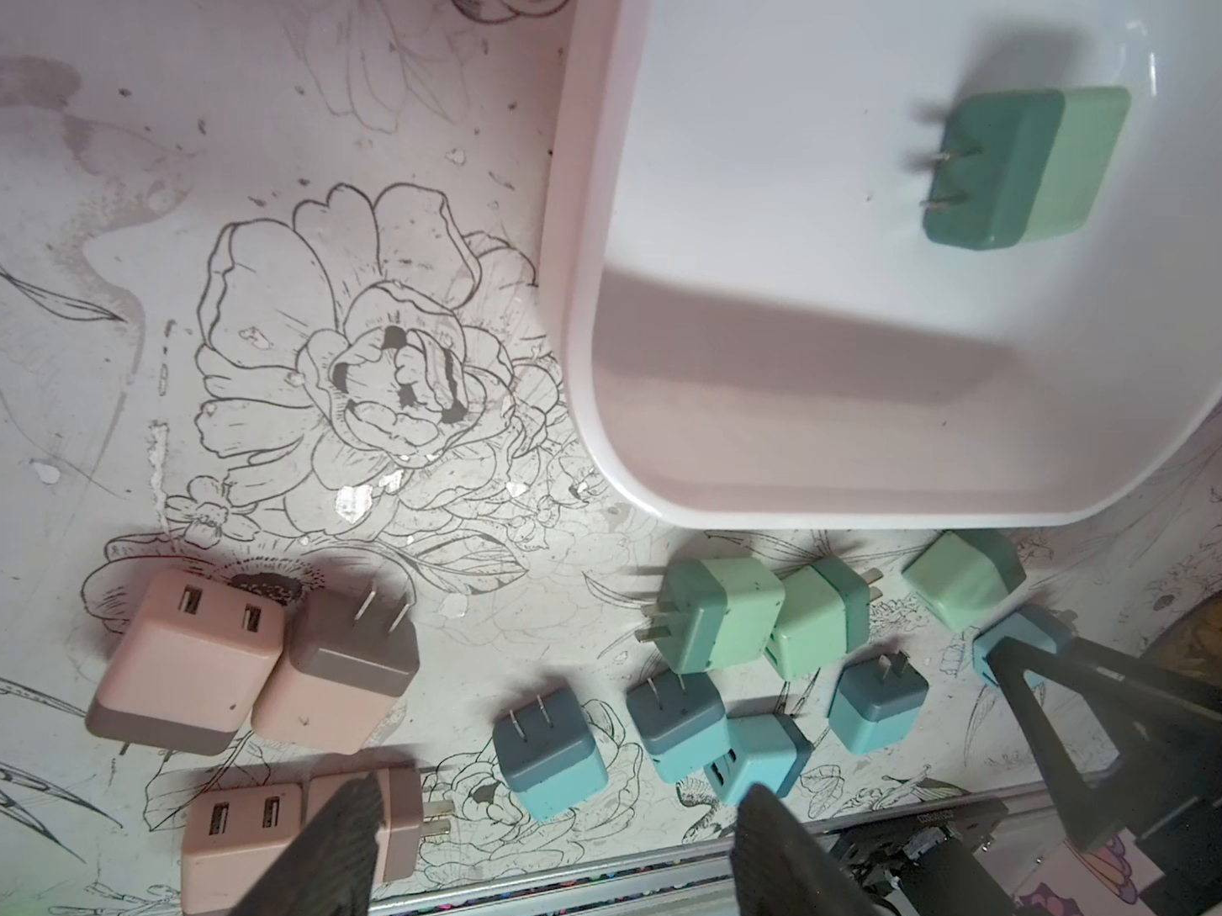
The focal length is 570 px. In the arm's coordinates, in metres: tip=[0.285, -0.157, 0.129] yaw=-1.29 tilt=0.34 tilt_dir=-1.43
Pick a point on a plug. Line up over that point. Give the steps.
Plug: at (203, 643)
Where the gripper would land: (444, 480)
Error right in the image ~ -0.077 m
Error up in the image ~ -0.025 m
Image right, in the arm's axes = (cos(yaw), sin(yaw)) = (cos(-1.29), sin(-1.29)) = (0.277, -0.961)
Image up, in the arm's axes = (-sin(yaw), cos(yaw)) = (0.961, 0.277)
Move = error right * image right + error up * image up = -0.077 * (0.277, -0.961) + (-0.025) * (0.961, 0.277) = (-0.045, 0.067) m
Goal = tip + move = (0.285, -0.157) + (-0.045, 0.067) = (0.240, -0.090) m
Distance to move = sqrt((-0.045)**2 + 0.067**2) = 0.081 m
Lined up already (within 0.02 m)? 0.081 >= 0.02, so no
